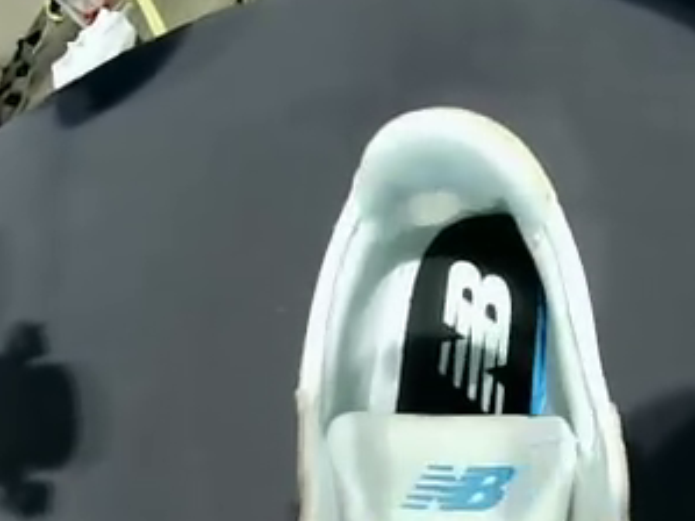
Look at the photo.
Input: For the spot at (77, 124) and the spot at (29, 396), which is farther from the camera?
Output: the spot at (77, 124)
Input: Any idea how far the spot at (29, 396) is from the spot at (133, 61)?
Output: 26.6cm
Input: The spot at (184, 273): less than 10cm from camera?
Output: no
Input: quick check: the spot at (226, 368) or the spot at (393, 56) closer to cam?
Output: the spot at (226, 368)
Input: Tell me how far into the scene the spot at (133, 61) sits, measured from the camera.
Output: 36.2cm
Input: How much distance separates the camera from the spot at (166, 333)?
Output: 26.6cm
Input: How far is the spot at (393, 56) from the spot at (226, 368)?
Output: 20.4cm
